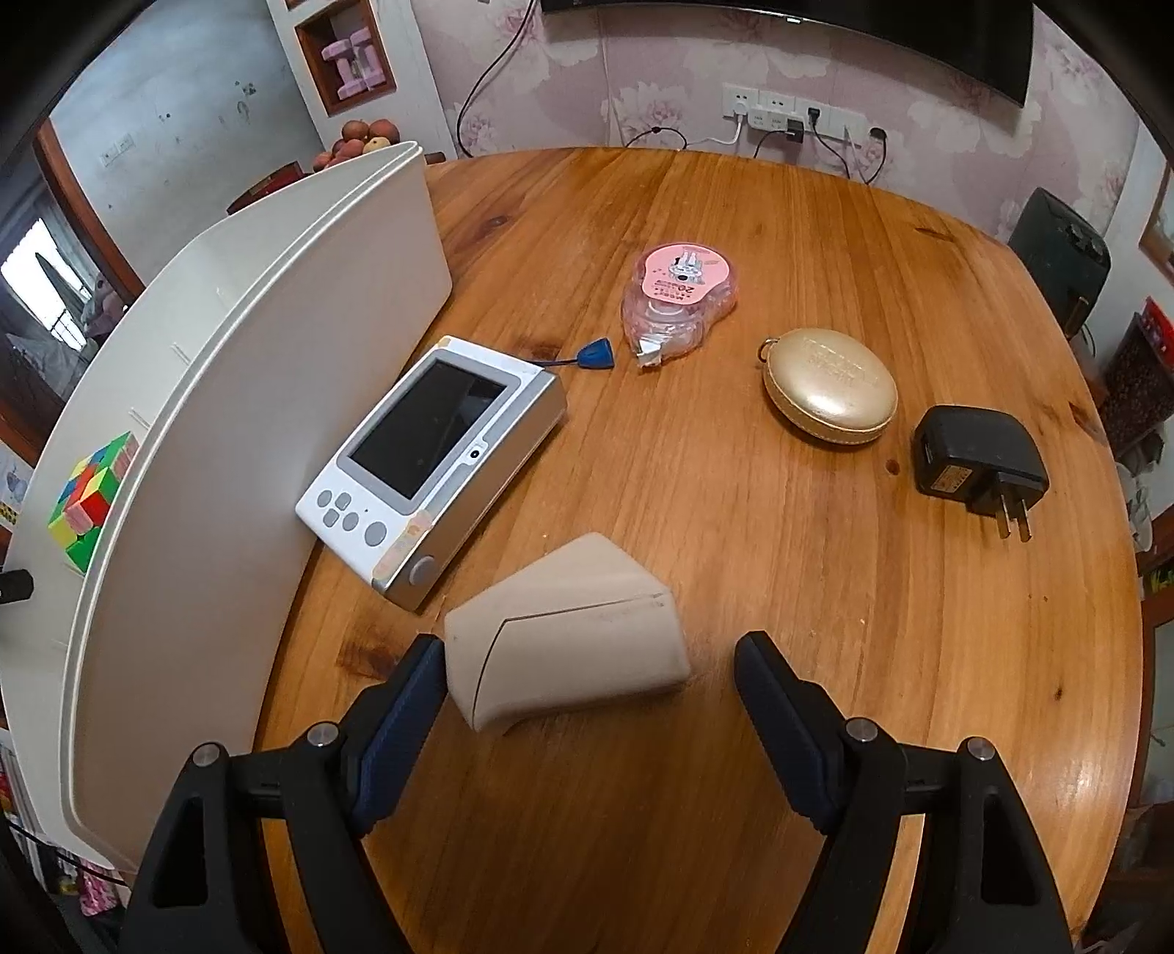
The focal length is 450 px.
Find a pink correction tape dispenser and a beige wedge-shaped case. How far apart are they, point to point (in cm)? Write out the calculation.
Pink correction tape dispenser: pixel (679, 294), depth ≈ 17.2 cm
Beige wedge-shaped case: pixel (566, 632), depth ≈ 11.0 cm
Gap across the image ≈ 13.0 cm
Depth gap = 17.2 - 11.0 = 6.2 cm
Distance = √(gap across the image² + depth gap²) = √(13.0² + 6.2²) = 14.4 cm
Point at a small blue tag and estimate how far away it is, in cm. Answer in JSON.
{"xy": [599, 353], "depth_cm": 17.5}
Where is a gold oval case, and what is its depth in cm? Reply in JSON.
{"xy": [830, 397], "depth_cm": 14.3}
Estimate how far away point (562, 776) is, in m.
0.115
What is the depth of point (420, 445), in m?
0.140
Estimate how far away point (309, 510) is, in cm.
13.5
